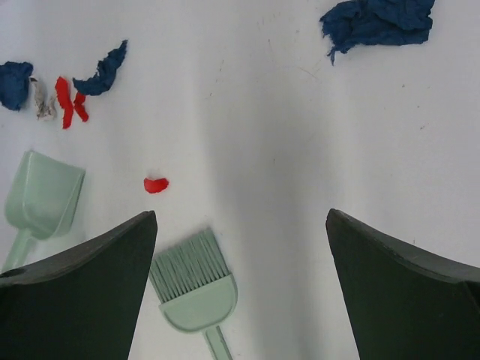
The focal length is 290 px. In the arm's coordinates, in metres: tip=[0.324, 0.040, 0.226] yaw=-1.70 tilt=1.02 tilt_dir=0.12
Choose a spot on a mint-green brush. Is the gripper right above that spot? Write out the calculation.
Mint-green brush: at (192, 280)
Going straight down, the gripper lands at: (308, 210)
Offset right in the image ≈ -0.157 m
Offset up in the image ≈ -0.094 m
Image right, in the arm's axes = (cos(yaw), sin(yaw)) = (cos(-1.70), sin(-1.70)) = (-0.129, -0.992)
Image up, in the arm's axes = (-sin(yaw), cos(yaw)) = (0.992, -0.129)
Move = offset right × image right + offset up × image up = -0.157 × (-0.129, -0.992) + (-0.094) × (0.992, -0.129) = (-0.073, 0.168) m
New position = tip + move = (0.324, 0.040) + (-0.073, 0.168) = (0.251, 0.208) m
Length of the move = √((-0.073)² + 0.168²) = 0.183 m
Lined up (within 0.02 m)? 0.183 ≥ 0.02, so no
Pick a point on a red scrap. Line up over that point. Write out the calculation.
Red scrap: at (154, 187)
Going straight down, the gripper lands at: (308, 210)
Offset right in the image ≈ -0.211 m
Offset up in the image ≈ 0.032 m
Image right, in the arm's axes = (cos(yaw), sin(yaw)) = (cos(-1.70), sin(-1.70)) = (-0.129, -0.992)
Image up, in the arm's axes = (-sin(yaw), cos(yaw)) = (0.992, -0.129)
Move = offset right × image right + offset up × image up = -0.211 × (-0.129, -0.992) + 0.032 × (0.992, -0.129) = (0.059, 0.205) m
New position = tip + move = (0.324, 0.040) + (0.059, 0.205) = (0.383, 0.245) m
Length of the move = √(0.059² + 0.205²) = 0.213 m
Lined up to begin with (within 0.02 m)? 0.213 ≥ 0.02, so no
